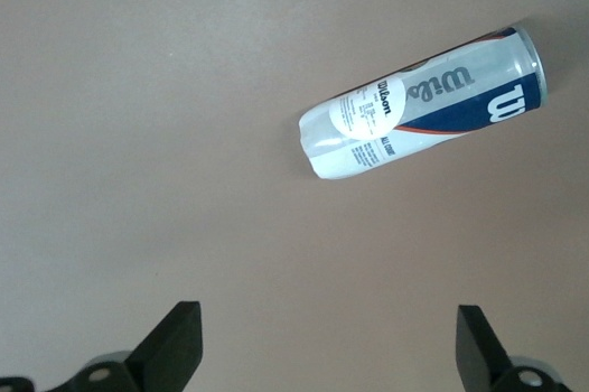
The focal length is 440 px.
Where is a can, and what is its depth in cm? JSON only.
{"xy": [421, 120], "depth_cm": 36.5}
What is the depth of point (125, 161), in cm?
47.8
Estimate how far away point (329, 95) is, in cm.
43.7
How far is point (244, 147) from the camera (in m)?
0.463
